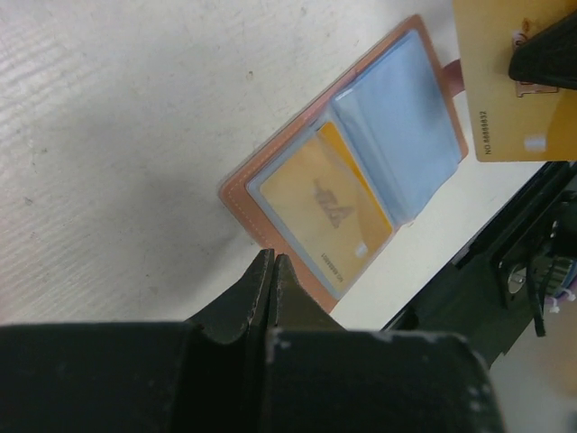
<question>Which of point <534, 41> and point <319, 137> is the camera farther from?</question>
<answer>Point <319, 137>.</answer>
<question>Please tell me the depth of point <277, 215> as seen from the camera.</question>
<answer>182mm.</answer>
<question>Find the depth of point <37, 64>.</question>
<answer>125mm.</answer>
